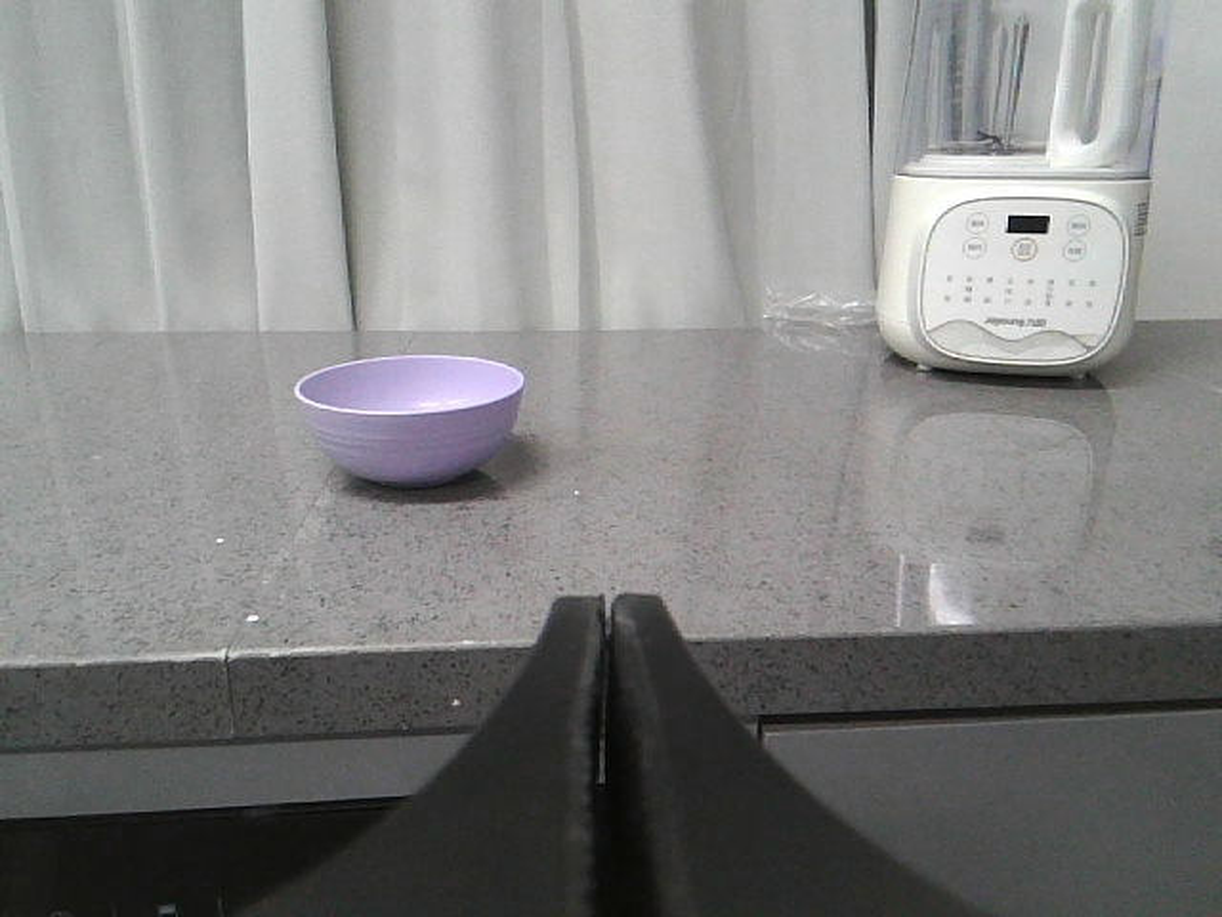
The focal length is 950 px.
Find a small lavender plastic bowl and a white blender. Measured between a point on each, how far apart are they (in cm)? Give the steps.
Small lavender plastic bowl: at (405, 421), depth ≈ 50.9 cm
White blender: at (1020, 190), depth ≈ 74.6 cm
Gap across the image ≈ 46.6 cm
Depth gap = 74.6 - 50.9 = 23.7 cm
Total distance = √(gap across the image² + depth gap²) = √(46.6² + 23.7²) = 52.3 cm
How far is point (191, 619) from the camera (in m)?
0.414
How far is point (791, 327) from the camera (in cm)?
100.9
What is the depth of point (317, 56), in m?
0.904
